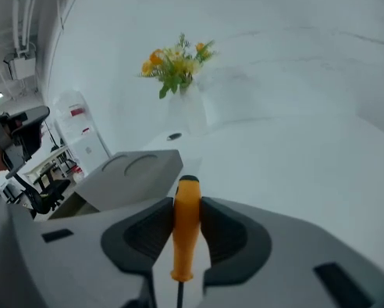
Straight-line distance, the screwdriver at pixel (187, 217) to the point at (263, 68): 466 mm.
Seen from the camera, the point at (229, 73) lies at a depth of 354 mm.
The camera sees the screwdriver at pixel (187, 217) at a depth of 104 mm.
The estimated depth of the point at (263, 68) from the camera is 300 mm.
